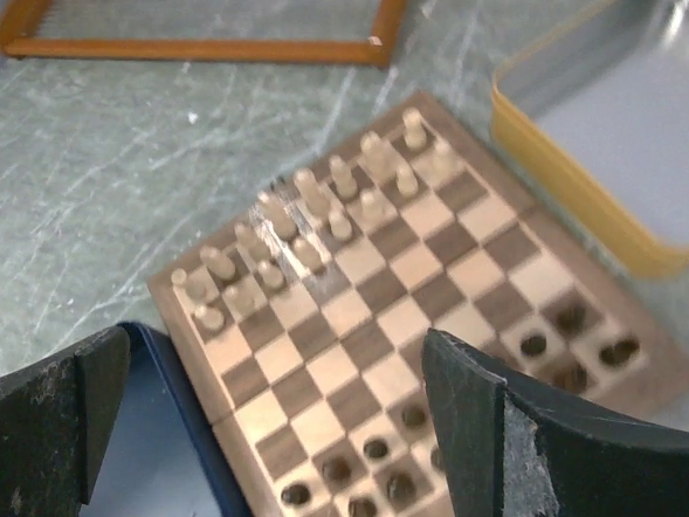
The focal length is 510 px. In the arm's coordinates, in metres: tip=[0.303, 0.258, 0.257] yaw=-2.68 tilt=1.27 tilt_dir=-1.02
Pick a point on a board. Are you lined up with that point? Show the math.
Board: pixel (459, 262)
Spot straight below the gripper: (378, 424)
Offset right in the image ≈ 0.066 m
Offset up in the image ≈ 0.110 m
Image right, in the arm's axes = (cos(yaw), sin(yaw)) = (cos(-2.68), sin(-2.68)) = (-0.895, -0.445)
Image up, in the arm's axes = (-sin(yaw), cos(yaw)) = (0.445, -0.895)
Move = offset right · image right + offset up · image up = 0.066 · (-0.895, -0.445) + 0.110 · (0.445, -0.895) = (-0.010, -0.128) m
Target = tip + move = (0.303, 0.258) + (-0.010, -0.128) = (0.293, 0.130) m
Distance to move = √((-0.010)² + (-0.128)²) = 0.128 m
Lined up (within 0.02 m)? 0.128 ≥ 0.02, so no
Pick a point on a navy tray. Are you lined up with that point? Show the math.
Navy tray: pixel (166, 514)
Spot straight below the gripper: (378, 424)
Offset right in the image ≈ -0.171 m
Offset up in the image ≈ -0.060 m
Image right, in the arm's axes = (cos(yaw), sin(yaw)) = (cos(-2.68), sin(-2.68)) = (-0.895, -0.445)
Image up, in the arm's axes = (-sin(yaw), cos(yaw)) = (0.445, -0.895)
Move = offset right · image right + offset up · image up = -0.171 · (-0.895, -0.445) + (-0.060) · (0.445, -0.895) = (0.126, 0.130) m
Target = tip + move = (0.303, 0.258) + (0.126, 0.130) = (0.429, 0.388) m
Distance to move = √(0.126² + 0.130²) = 0.181 m
Lined up (within 0.02 m)? 0.181 ≥ 0.02, so no
